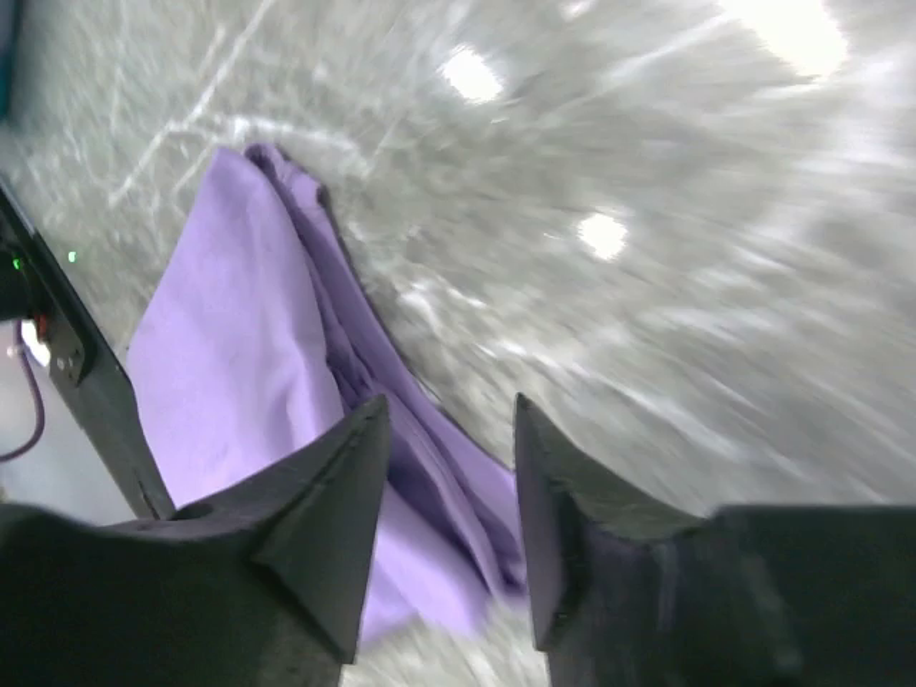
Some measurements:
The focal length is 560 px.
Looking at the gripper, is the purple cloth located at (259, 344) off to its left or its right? Left.
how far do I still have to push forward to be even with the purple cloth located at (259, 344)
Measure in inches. 3.4 in.
